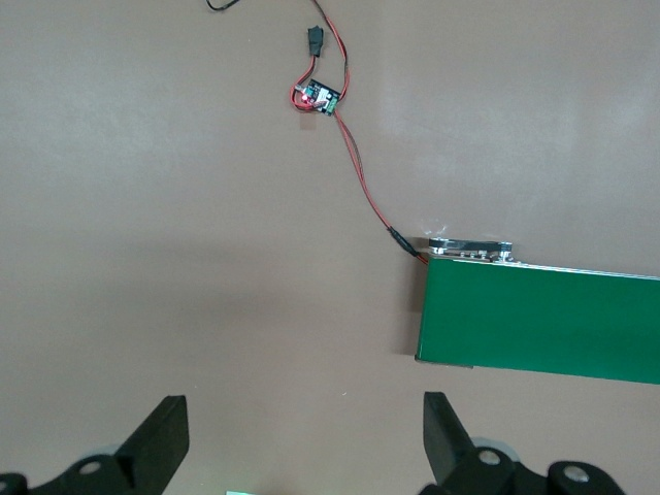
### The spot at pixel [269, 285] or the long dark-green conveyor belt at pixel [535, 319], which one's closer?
the long dark-green conveyor belt at pixel [535, 319]

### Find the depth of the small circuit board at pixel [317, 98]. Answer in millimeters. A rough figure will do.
574mm

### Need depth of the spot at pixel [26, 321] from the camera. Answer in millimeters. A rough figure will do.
664mm

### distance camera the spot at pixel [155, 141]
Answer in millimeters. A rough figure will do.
606mm

